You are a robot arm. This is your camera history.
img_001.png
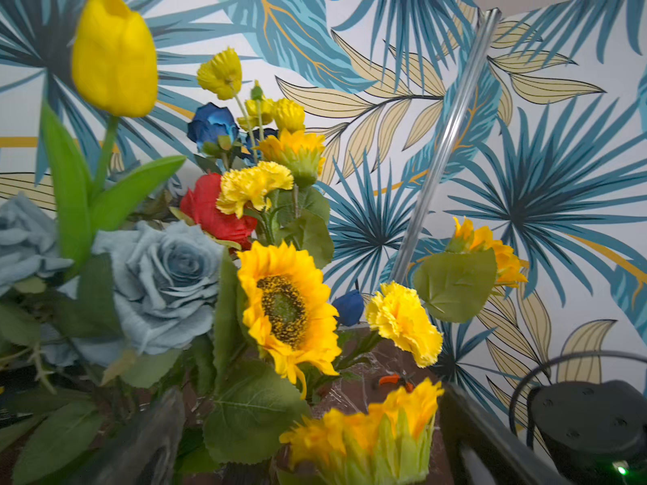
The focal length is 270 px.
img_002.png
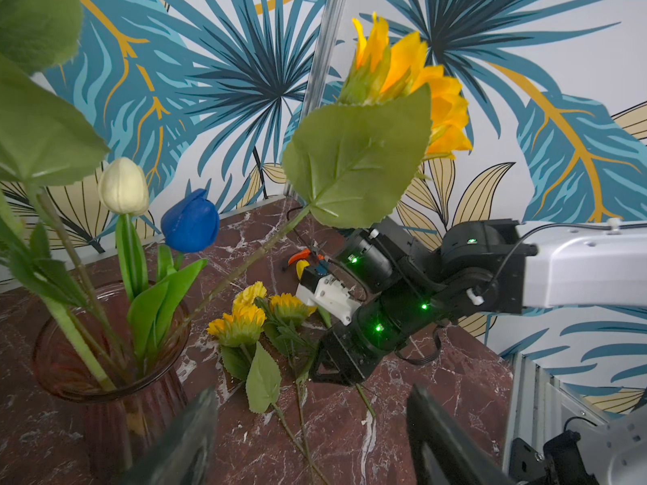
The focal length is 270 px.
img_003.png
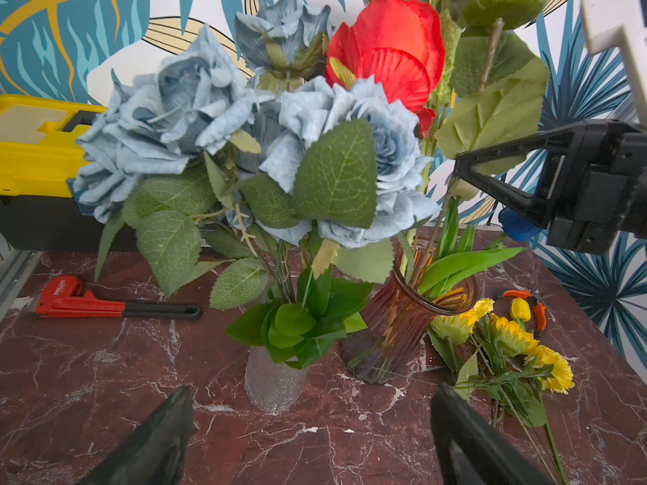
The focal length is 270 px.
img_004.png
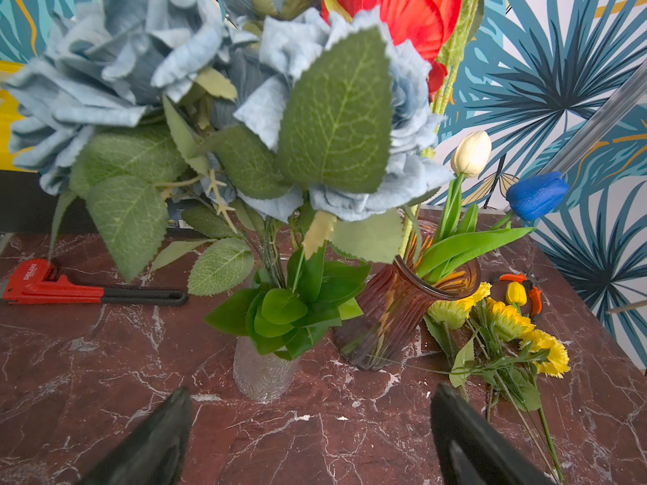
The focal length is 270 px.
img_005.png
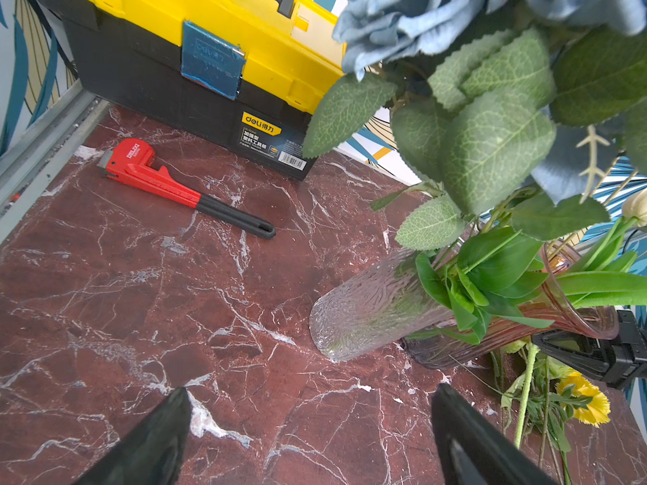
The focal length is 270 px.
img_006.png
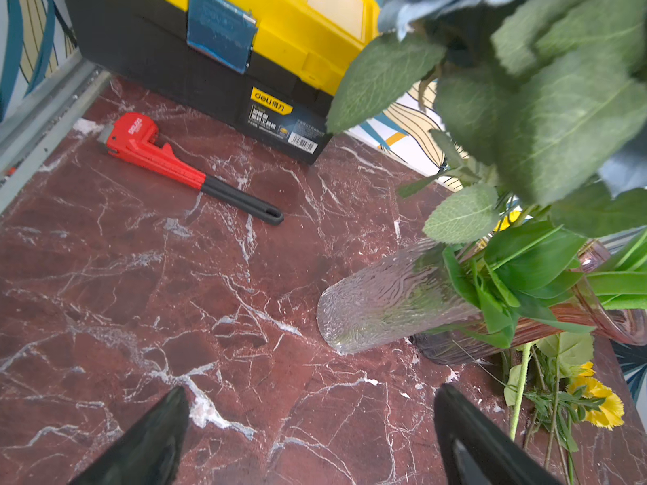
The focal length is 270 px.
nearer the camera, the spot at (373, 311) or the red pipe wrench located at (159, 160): the spot at (373, 311)
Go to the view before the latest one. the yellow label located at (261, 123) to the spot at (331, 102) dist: 0.27 metres
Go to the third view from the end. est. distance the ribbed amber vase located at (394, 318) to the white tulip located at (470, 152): 0.19 metres
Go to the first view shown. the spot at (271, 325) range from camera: 0.17 metres
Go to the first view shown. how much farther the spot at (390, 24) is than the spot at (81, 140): 0.24 metres
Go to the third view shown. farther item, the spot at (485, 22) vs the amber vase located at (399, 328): the amber vase located at (399, 328)
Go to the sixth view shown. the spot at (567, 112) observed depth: 0.08 metres
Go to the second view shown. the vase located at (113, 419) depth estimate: 0.23 metres
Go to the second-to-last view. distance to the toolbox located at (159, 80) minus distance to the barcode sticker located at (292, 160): -0.09 metres
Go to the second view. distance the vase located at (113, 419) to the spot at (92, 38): 0.46 metres
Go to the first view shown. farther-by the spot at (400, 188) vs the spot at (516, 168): 0.14 metres
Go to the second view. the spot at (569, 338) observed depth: 0.59 metres
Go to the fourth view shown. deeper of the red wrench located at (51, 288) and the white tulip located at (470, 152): the red wrench
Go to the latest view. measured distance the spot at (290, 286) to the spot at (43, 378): 0.24 metres
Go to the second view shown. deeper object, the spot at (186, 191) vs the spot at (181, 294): the spot at (186, 191)
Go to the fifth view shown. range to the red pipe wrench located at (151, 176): 0.33 metres
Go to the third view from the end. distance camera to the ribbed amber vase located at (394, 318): 0.33 metres
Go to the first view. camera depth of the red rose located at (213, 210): 0.25 metres
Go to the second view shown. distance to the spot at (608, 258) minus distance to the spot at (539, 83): -0.27 metres
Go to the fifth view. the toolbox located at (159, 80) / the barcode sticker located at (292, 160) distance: 0.20 metres
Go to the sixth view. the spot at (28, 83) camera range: 0.32 metres
